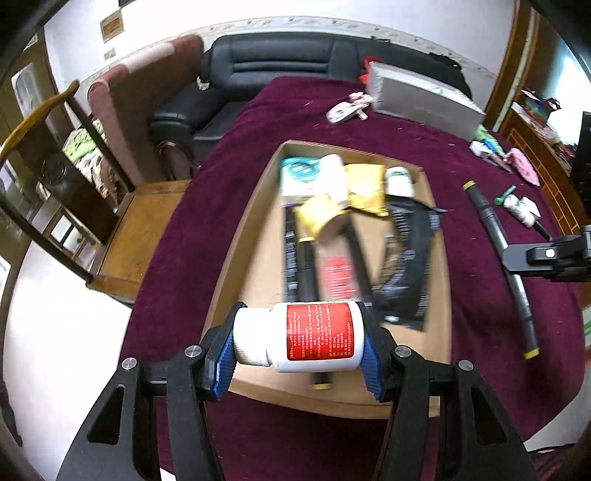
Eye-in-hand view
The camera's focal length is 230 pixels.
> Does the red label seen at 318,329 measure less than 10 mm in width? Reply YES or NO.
NO
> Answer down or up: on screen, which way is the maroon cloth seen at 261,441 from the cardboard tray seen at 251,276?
Down
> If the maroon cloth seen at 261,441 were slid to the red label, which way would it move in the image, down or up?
Up
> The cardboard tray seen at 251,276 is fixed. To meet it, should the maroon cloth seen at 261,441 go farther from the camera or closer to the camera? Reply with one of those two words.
Farther
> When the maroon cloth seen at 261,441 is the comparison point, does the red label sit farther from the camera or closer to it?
Closer
